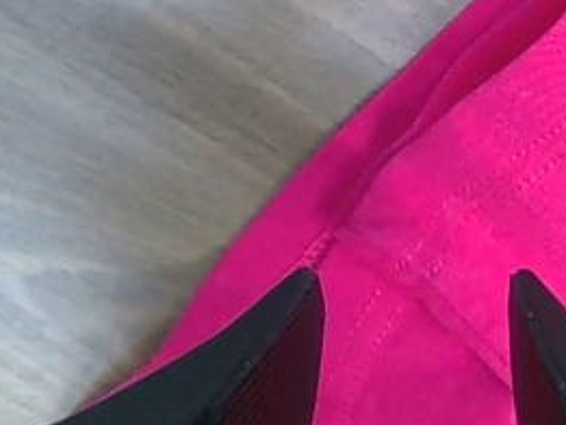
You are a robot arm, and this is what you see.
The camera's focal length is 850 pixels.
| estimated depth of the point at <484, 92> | 17.7 centimeters |
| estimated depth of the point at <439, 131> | 17.9 centimeters |
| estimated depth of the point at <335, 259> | 19.1 centimeters |
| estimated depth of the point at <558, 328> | 10.9 centimeters |
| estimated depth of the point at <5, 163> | 18.5 centimeters |
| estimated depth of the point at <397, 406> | 19.9 centimeters |
